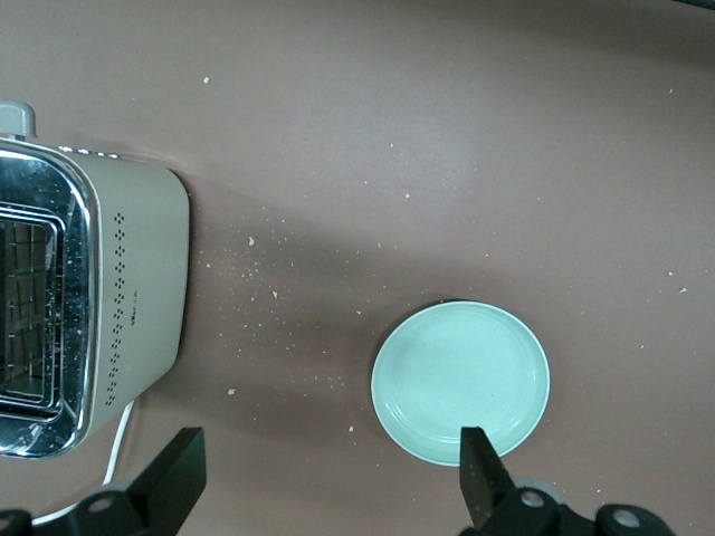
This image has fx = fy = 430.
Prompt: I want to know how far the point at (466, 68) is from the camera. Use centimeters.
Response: 44.8 centimeters

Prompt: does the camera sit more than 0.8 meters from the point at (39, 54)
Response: No

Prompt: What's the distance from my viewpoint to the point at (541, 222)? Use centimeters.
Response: 47.3 centimeters

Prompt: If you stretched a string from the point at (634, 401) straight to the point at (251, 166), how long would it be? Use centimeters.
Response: 51.8 centimeters

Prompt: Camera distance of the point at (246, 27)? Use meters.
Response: 0.449 meters

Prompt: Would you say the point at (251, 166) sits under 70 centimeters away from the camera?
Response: Yes

